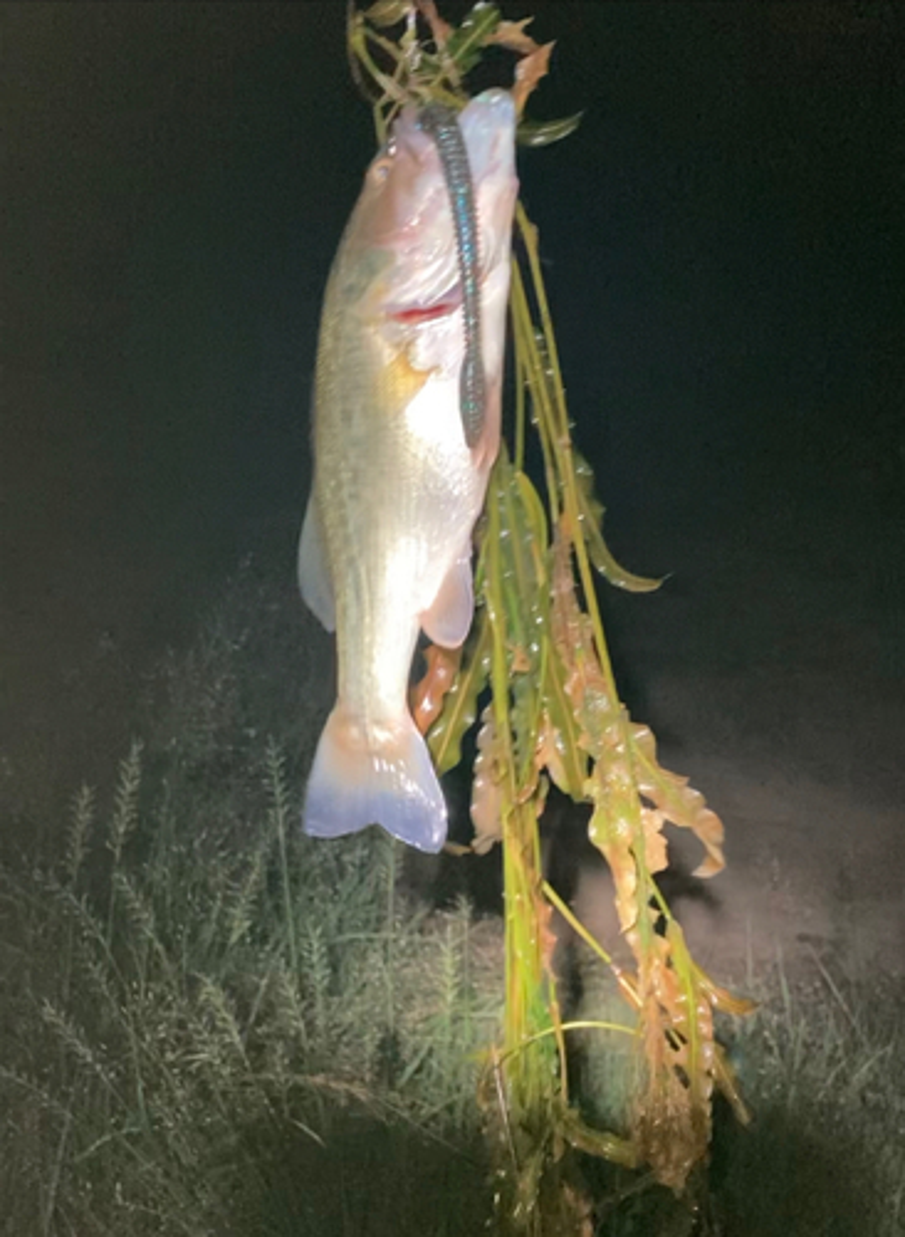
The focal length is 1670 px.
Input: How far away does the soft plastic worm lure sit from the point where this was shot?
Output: 71.0 centimeters
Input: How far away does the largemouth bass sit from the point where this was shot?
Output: 74.3 centimeters
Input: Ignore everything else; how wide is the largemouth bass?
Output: 8.0 centimeters
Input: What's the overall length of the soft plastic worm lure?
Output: 14.2 centimeters
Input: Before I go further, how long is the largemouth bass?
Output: 31.7 centimeters
